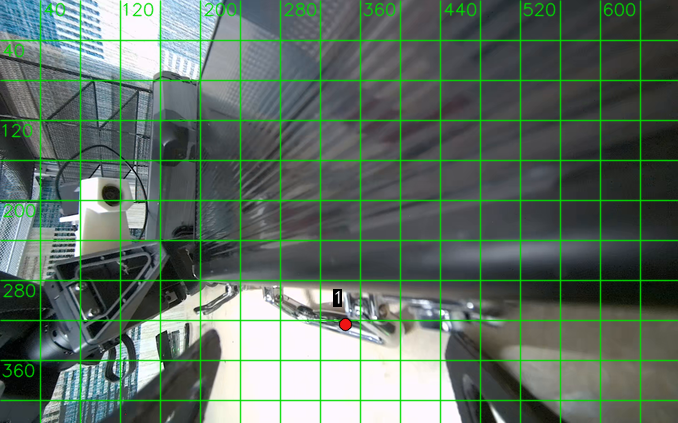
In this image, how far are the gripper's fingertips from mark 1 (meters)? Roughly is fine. About 0.05 m.
